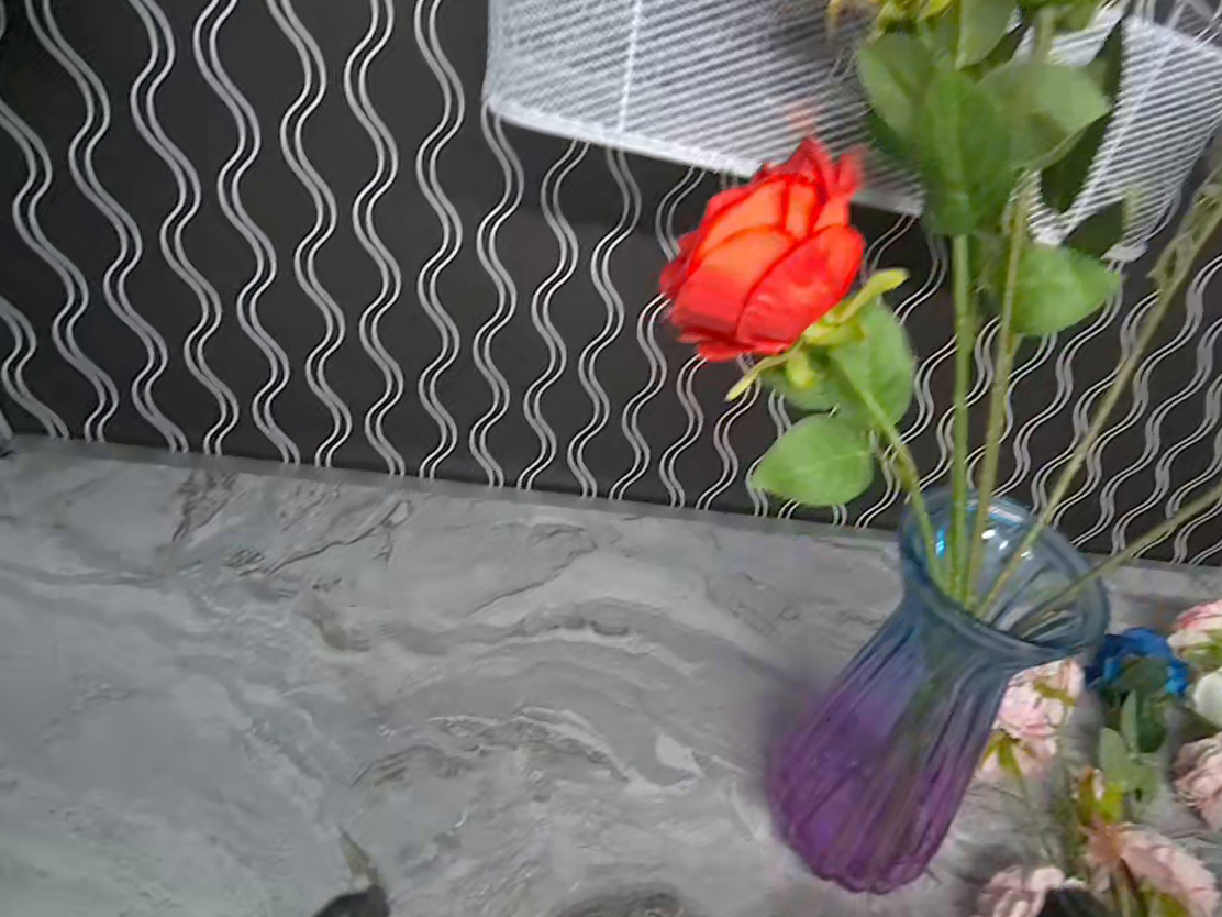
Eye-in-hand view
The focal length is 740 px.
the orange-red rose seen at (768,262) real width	2.0 inches
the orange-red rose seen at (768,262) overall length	3.2 inches
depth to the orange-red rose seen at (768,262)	9.7 inches
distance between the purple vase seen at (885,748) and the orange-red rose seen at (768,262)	9.7 inches
